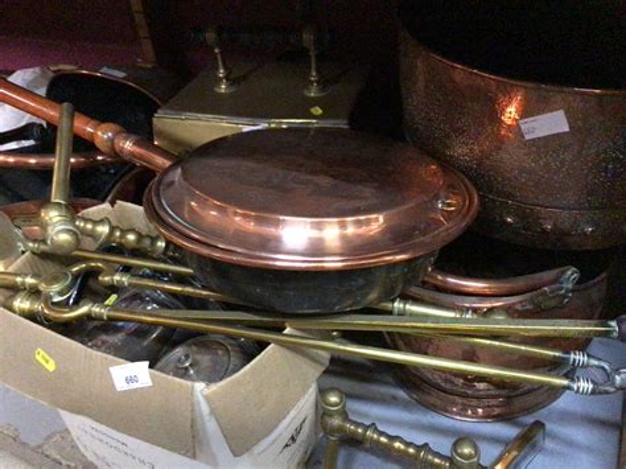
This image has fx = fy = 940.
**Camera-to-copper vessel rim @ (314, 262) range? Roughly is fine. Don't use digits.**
seventy-eight centimetres

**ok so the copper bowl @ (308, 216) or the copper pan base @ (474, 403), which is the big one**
the copper bowl

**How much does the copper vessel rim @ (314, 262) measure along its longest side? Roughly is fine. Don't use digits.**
twenty-six centimetres

